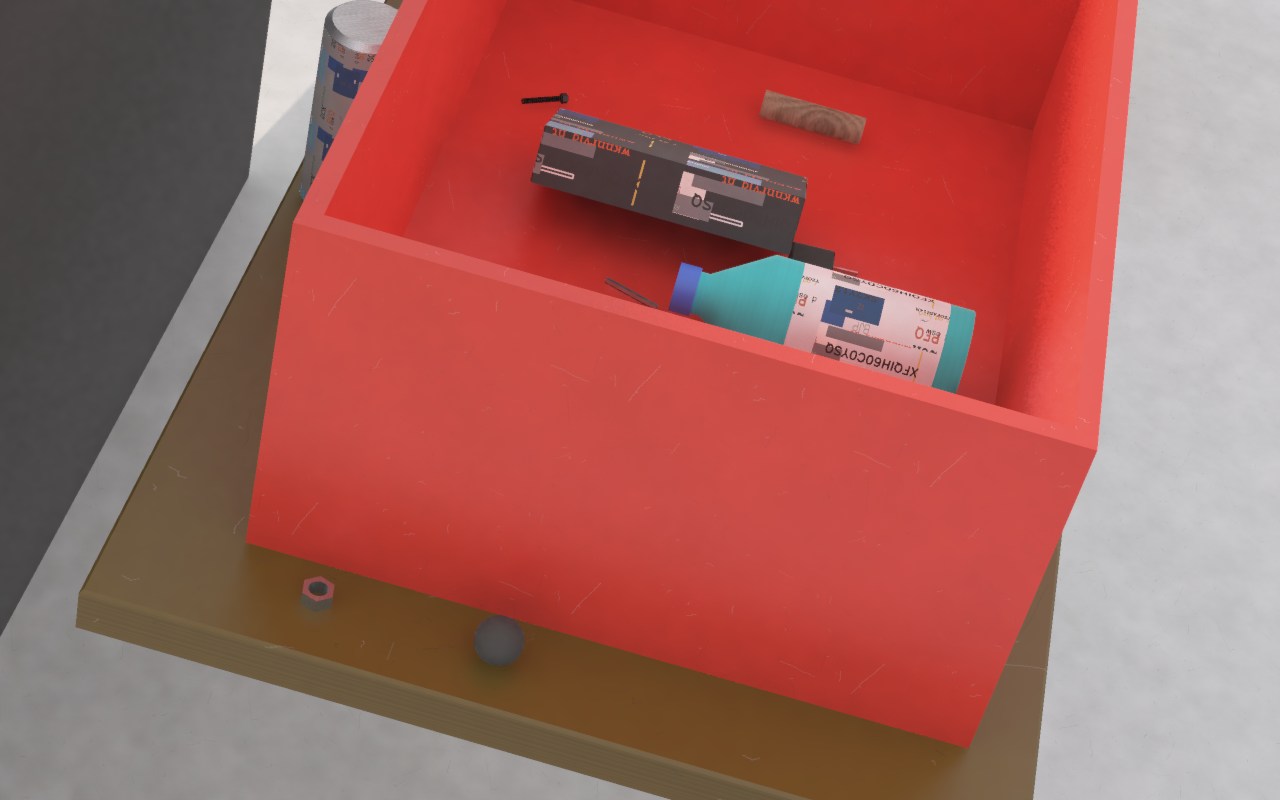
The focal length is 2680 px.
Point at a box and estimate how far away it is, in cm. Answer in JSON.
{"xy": [670, 180], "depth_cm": 163.4}
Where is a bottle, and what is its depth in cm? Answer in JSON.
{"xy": [833, 317], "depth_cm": 156.6}
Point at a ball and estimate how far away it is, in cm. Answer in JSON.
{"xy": [499, 640], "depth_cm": 138.1}
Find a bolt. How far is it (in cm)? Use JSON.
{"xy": [559, 98], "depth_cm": 177.4}
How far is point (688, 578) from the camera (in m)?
1.383
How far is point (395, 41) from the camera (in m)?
1.412
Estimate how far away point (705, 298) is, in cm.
158.8
